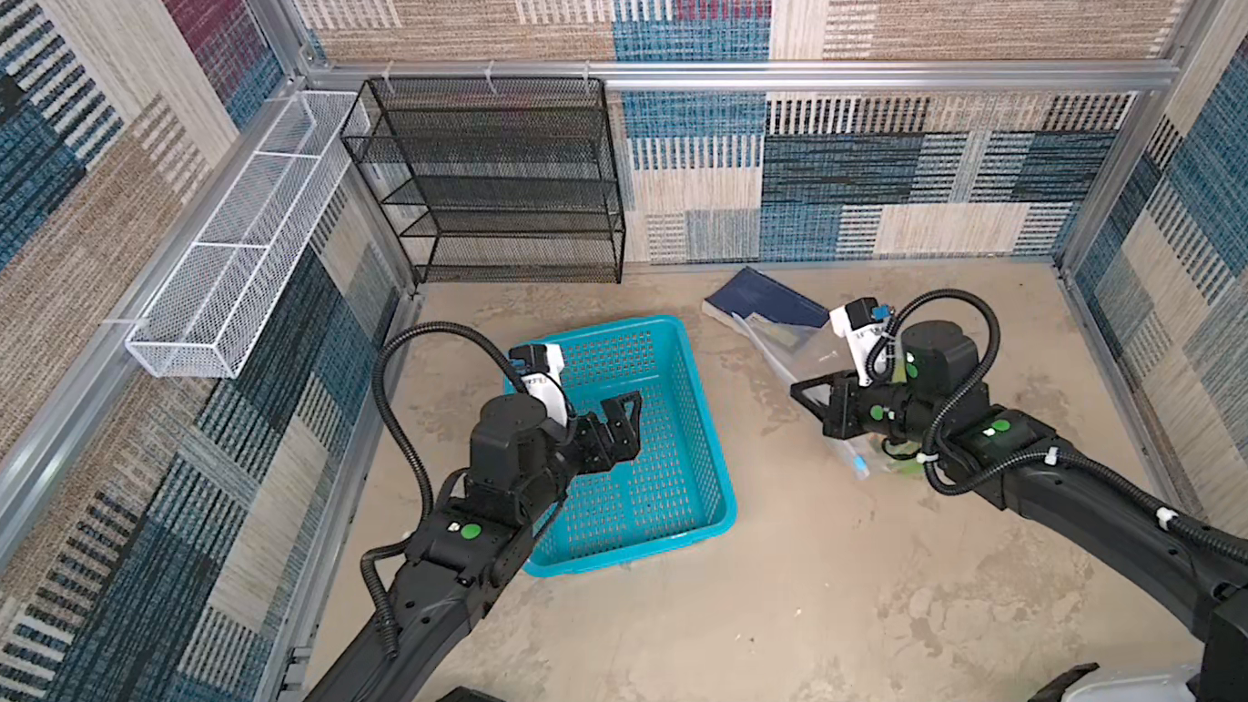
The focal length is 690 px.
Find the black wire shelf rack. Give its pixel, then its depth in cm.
(480, 180), 112.0 cm
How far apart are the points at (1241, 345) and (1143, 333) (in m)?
0.196
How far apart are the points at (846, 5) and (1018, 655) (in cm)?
84.0
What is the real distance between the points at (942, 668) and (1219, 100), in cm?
79.9
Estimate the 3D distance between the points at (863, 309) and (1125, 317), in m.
0.631
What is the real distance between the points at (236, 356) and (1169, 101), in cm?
121.3
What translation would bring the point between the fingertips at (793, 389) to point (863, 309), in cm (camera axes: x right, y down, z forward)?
6.5, -9.1, -8.0
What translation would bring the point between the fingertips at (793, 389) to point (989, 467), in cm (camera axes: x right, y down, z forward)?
14.6, 5.1, -21.2
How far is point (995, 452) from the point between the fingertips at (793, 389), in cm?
26.6
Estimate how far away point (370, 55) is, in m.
0.944
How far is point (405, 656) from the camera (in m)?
0.483
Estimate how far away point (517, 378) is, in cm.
66.9
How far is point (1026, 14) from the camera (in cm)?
91.9
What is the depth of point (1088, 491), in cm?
53.7
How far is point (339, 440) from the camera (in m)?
1.050
